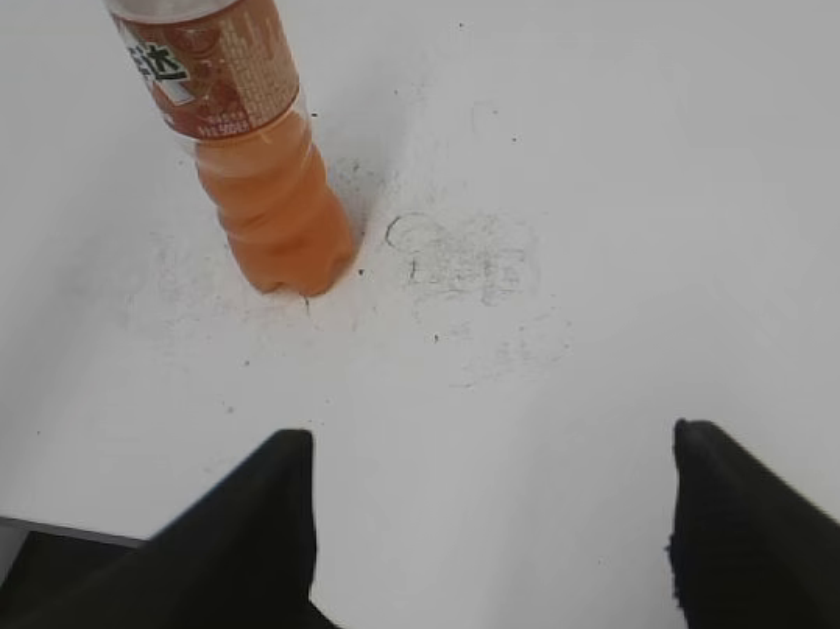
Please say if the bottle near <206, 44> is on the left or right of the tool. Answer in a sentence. The lateral correction needed for the bottle near <206, 44> is to the left.
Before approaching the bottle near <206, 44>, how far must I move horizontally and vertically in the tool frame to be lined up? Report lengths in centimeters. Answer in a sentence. The in-plane displacement from the gripper axis to the bottle near <206, 44> amounts to 9.7 centimeters to the left and 5.2 centimeters up.
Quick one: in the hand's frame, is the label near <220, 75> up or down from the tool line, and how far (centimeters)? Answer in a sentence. In gripper coordinates, the vertical correction needed to align with the label near <220, 75> is 4.1 centimeters up.
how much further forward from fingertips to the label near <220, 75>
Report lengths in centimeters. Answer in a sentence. The label near <220, 75> lies ahead of the gripper tips, along the gripper axis, by 19.4 centimeters.
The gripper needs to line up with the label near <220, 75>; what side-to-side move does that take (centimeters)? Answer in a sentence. Laterally, the label near <220, 75> lies away from the gripper tips by 9.5 centimeters to the left.
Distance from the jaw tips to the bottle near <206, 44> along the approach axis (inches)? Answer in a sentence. The remaining forward travel before the fingers are even with the bottle near <206, 44> is 7.4 inches.
